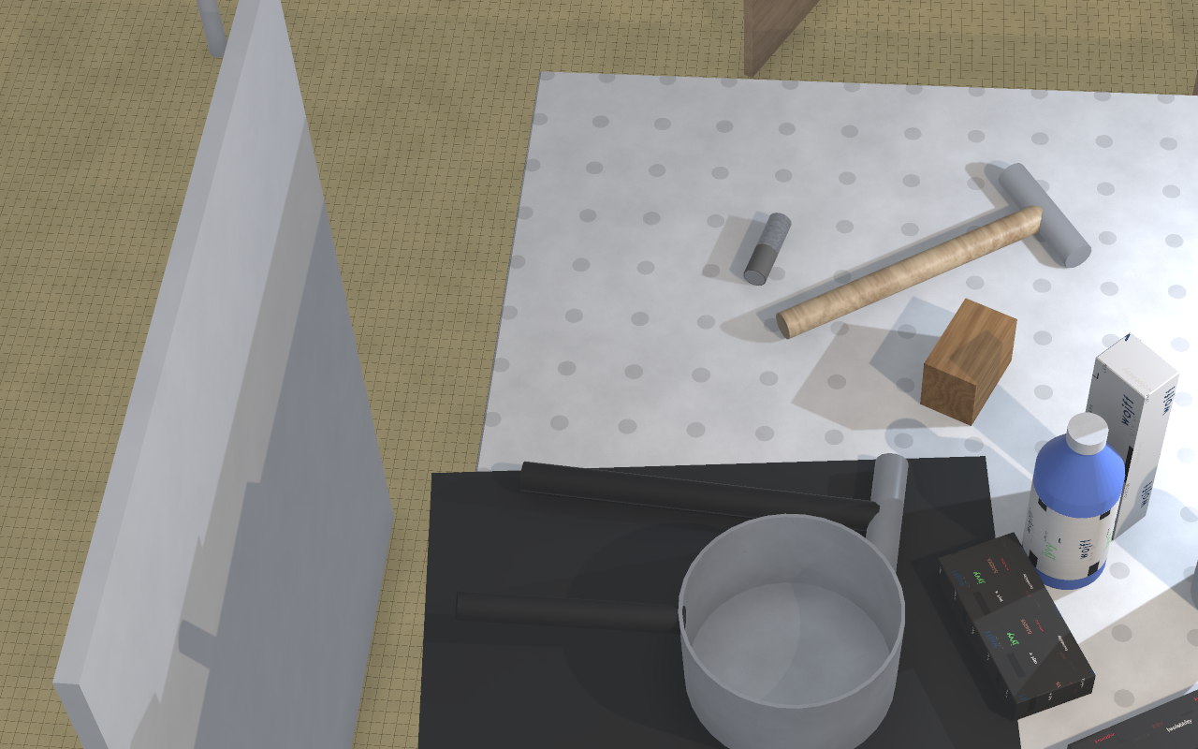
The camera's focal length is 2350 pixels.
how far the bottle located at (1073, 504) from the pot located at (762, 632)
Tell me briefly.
Close to 0.9 ft.
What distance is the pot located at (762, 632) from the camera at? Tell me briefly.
It's about 6.1 ft away.
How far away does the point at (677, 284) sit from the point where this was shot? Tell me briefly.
I'd say 6.8 ft.
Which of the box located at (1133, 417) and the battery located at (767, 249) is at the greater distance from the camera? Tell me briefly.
The battery is further.
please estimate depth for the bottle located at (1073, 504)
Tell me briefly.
Roughly 5.8 ft.
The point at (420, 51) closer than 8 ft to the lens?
nope
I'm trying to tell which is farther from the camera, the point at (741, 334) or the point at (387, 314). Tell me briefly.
It would be the point at (387, 314).
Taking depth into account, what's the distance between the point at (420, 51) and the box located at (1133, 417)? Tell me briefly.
Around 6.0 ft, point to point.
